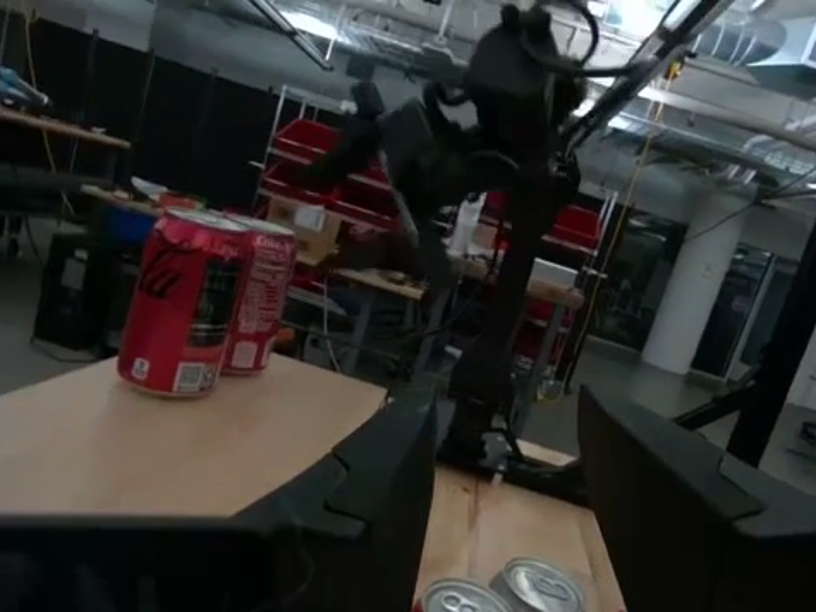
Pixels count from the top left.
Pick the item nearer the photo's right edge: the silver can at pixel column 538, row 590 or the red can at pixel column 194, row 248?
Answer: The silver can.
Which of the silver can at pixel column 538, row 590 or the red can at pixel column 194, row 248 does not have the other one to its left, from the camera's view?
Answer: The red can.
